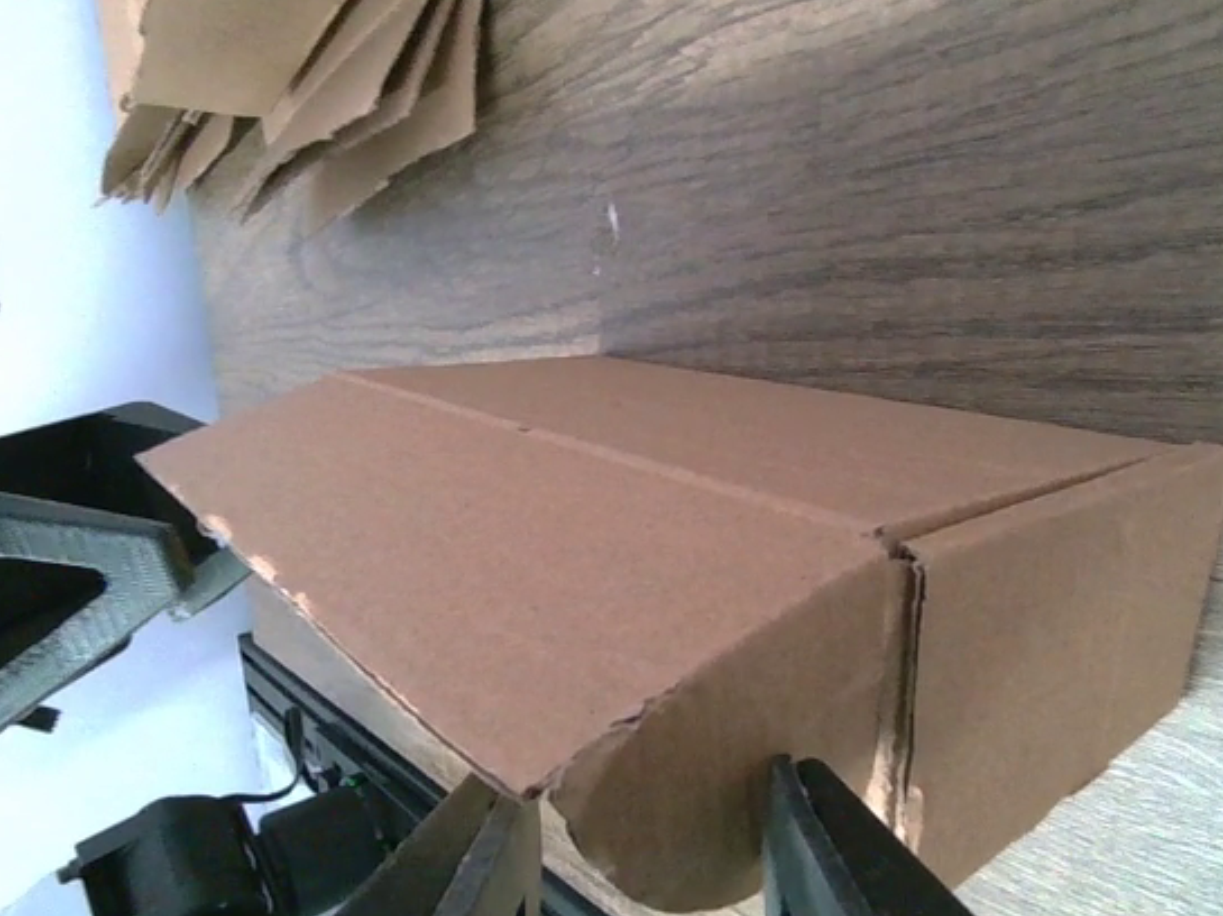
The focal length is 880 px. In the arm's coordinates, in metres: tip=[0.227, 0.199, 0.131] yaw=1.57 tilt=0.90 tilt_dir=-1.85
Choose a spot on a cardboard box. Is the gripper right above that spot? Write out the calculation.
Cardboard box: at (633, 580)
Where the gripper would land: (1133, 582)
Offset right in the picture ~ -0.009 m
Offset up in the picture ~ 0.022 m
Picture right, in the arm's axes = (cos(yaw), sin(yaw)) = (cos(1.57), sin(1.57)) = (0.001, 1.000)
Picture up, in the arm's axes = (-sin(yaw), cos(yaw)) = (-1.000, 0.001)
Move = offset right * picture right + offset up * picture up = -0.009 * (0.001, 1.000) + 0.022 * (-1.000, 0.001) = (-0.022, -0.009) m
New position = tip + move = (0.227, 0.199) + (-0.022, -0.009) = (0.205, 0.190) m
Distance to move = sqrt((-0.022)**2 + (-0.009)**2) = 0.024 m
Lined up (within 0.02 m)? 0.024 >= 0.02, so no
